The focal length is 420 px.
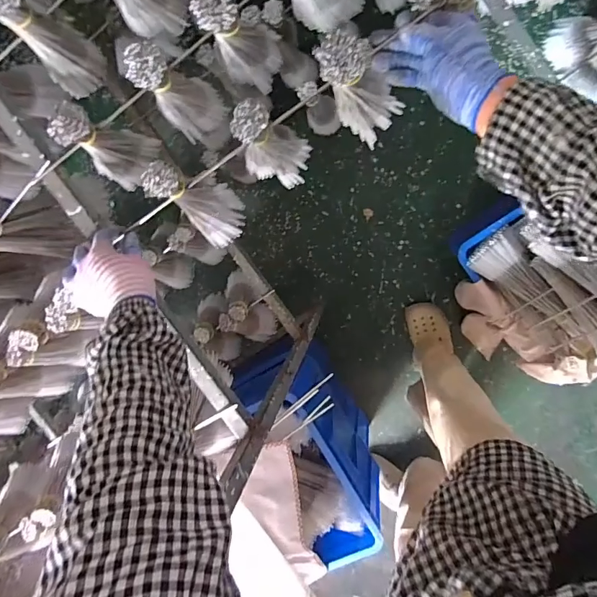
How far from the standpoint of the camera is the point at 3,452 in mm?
1553

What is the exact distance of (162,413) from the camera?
38.8cm

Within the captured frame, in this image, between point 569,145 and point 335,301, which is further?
point 335,301

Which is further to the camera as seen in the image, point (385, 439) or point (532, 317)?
point (385, 439)

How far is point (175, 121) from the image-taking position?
598mm

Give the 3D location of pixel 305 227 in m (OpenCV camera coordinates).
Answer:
(0.023, -0.216, 1.235)

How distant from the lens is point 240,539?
0.833 metres

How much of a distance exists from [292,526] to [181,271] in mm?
621

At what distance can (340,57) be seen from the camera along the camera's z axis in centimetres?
41.6

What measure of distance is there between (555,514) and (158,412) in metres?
0.466

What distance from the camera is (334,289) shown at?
1278mm

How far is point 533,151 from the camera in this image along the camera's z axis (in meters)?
0.346

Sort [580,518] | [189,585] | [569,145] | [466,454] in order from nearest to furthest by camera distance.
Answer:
[189,585], [569,145], [580,518], [466,454]

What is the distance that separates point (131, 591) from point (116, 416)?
13.8cm

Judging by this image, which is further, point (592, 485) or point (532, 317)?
point (592, 485)

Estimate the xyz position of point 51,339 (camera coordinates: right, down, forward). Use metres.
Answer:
(-0.372, 0.059, 0.652)

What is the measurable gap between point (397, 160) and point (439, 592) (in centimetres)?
97.2

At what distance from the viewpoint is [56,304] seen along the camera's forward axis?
0.588 m

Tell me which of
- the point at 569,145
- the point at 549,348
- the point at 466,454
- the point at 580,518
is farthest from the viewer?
the point at 549,348

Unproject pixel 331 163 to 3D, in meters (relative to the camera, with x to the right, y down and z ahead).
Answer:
(0.093, -0.381, 1.141)

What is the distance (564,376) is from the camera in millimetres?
928

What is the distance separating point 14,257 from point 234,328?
0.451m

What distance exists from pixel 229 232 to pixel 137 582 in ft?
1.434
